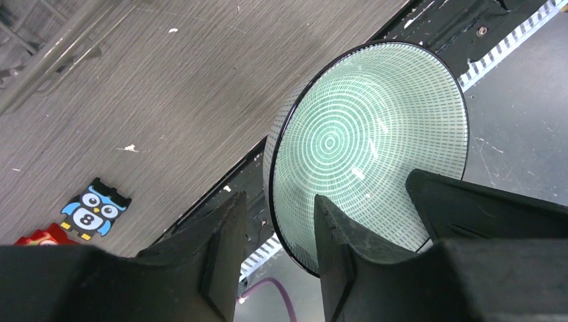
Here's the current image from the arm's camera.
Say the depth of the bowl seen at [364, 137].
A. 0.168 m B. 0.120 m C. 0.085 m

A.

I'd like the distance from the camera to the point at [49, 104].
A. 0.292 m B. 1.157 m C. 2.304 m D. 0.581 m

A.

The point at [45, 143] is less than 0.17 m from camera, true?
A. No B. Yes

A.

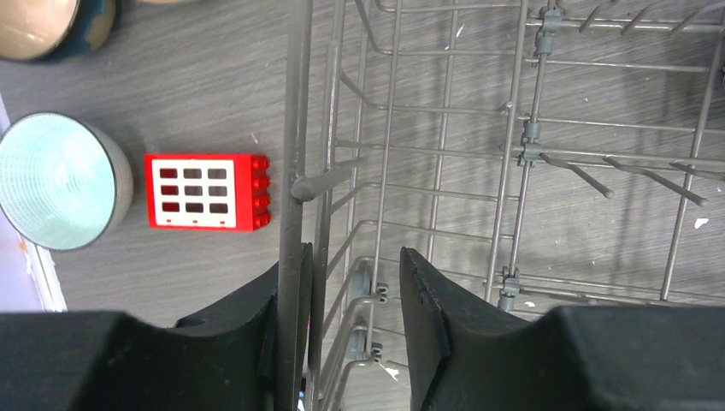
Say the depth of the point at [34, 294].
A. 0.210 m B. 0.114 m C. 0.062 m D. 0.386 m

D.

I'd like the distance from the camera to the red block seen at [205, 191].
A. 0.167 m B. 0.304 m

B.

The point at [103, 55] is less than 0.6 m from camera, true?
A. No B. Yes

B.

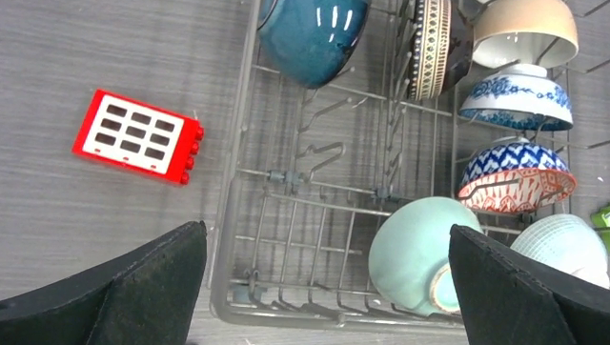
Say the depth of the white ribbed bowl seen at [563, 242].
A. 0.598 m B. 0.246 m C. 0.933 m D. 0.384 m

D.

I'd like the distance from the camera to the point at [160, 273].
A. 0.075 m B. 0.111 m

B.

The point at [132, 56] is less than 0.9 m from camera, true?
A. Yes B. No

A.

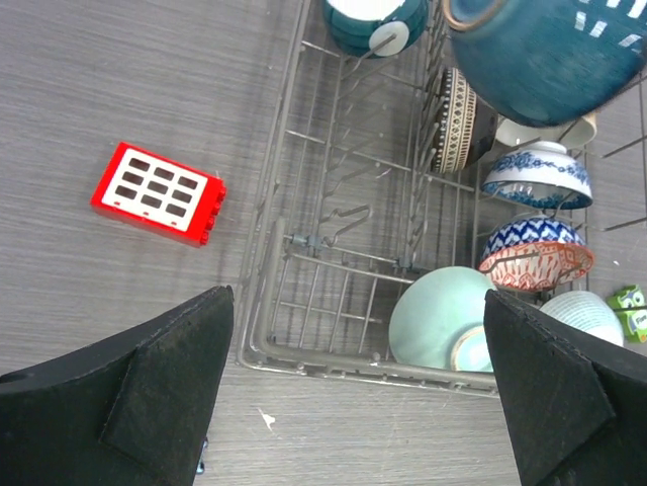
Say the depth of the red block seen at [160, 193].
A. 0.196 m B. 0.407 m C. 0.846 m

B.

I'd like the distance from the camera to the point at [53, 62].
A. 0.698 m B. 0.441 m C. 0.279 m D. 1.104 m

B.

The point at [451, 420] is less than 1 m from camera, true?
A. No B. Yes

B.

